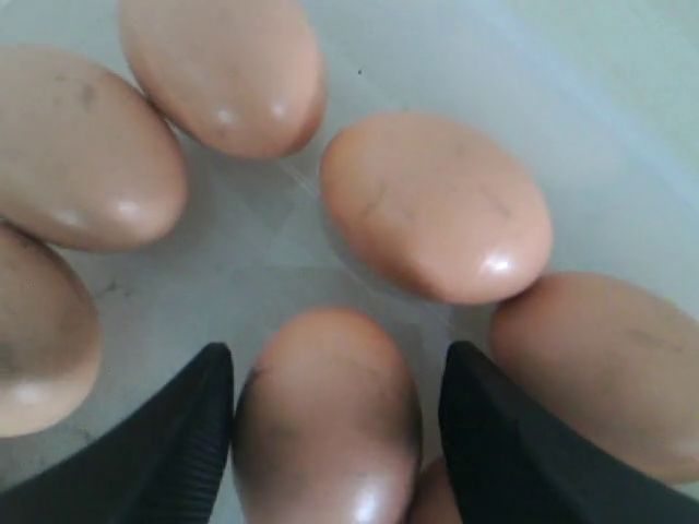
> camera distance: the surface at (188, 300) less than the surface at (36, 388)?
No
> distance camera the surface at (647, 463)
The camera is 0.111 metres from the surface at (647, 463).
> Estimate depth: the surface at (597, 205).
0.164 metres or so.
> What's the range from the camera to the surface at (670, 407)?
Around 0.112 metres.
